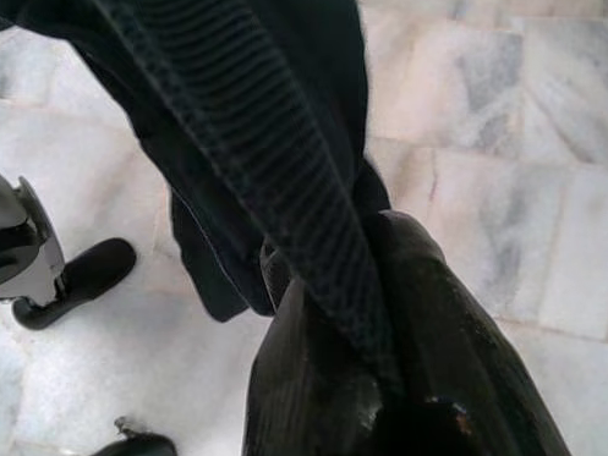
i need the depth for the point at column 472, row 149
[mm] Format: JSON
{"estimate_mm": 868}
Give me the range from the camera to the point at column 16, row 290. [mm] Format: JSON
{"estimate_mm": 503}
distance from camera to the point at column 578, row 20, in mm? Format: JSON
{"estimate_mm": 963}
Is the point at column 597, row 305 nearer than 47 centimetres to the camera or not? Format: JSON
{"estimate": false}
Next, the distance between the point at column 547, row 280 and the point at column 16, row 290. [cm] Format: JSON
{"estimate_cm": 76}
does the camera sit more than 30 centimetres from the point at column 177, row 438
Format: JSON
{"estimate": true}
